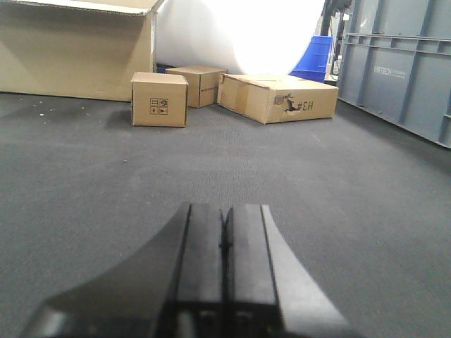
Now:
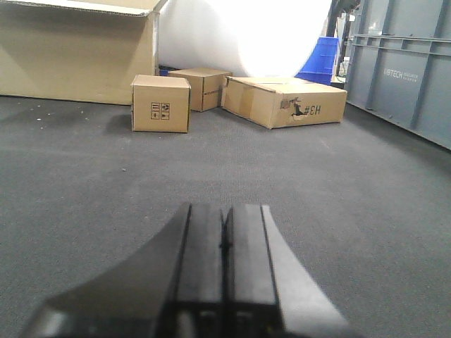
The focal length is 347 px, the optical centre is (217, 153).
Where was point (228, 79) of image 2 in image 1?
[224, 77]
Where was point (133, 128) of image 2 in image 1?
[133, 123]
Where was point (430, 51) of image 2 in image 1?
[417, 49]
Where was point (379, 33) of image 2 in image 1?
[369, 32]
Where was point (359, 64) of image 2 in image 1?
[351, 62]
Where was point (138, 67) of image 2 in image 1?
[137, 65]
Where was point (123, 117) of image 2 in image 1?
[123, 113]
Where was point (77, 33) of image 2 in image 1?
[77, 32]
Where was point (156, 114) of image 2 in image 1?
[154, 109]
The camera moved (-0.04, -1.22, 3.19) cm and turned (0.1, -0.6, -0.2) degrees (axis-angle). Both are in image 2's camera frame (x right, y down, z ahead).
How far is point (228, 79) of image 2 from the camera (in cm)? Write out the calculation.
In image 1: (224, 77)
Lens distortion: small
With the camera's turn undone = (224, 77) rotated by (-0.1, 0.6, 0.2) degrees = (228, 78)
Parallax in y = 78 − 79 = -1 px, too small to triangulate
Estimated depth ≈ 94.2 cm
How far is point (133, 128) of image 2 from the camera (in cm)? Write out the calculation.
In image 1: (133, 123)
Lens distortion: small
With the camera's turn undone = (133, 123) rotated by (-0.1, 0.6, 0.2) degrees = (137, 123)
Parallax in y = 123 − 128 = -5 px, too small to triangulate
Estimated depth ≈ 71.5 cm
